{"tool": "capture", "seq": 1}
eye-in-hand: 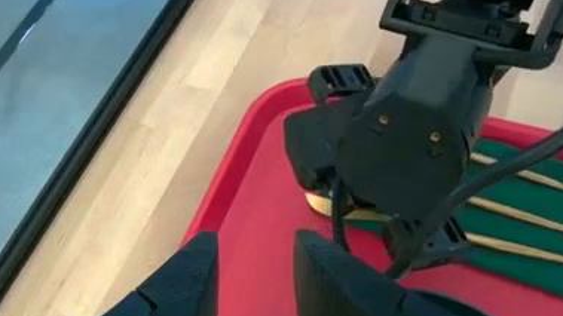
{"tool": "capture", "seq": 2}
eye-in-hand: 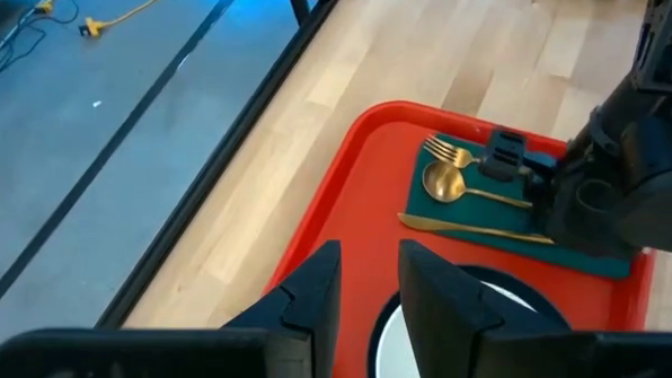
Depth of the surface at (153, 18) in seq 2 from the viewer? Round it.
2.13 m
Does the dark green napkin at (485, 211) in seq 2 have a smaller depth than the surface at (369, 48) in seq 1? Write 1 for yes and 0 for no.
1
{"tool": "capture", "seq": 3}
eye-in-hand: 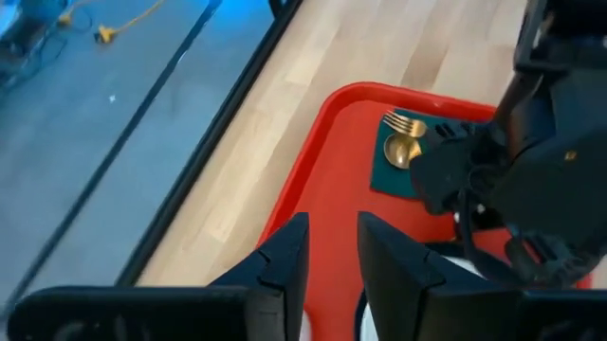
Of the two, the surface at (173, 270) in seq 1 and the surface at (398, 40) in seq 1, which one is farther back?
the surface at (398, 40) in seq 1
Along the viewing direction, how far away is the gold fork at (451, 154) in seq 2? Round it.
0.46 m
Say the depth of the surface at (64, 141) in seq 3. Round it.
1.86 m
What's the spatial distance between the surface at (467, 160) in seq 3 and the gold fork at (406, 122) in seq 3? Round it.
0.20 m
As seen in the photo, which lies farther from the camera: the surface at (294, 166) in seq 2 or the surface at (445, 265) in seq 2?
the surface at (294, 166) in seq 2
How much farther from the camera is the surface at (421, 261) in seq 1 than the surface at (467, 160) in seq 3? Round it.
0.08 m
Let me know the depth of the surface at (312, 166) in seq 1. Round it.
0.33 m
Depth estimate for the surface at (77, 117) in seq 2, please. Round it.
1.88 m
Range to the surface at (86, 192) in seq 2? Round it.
1.66 m
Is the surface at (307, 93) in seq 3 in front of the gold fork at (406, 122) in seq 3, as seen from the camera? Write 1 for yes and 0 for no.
0
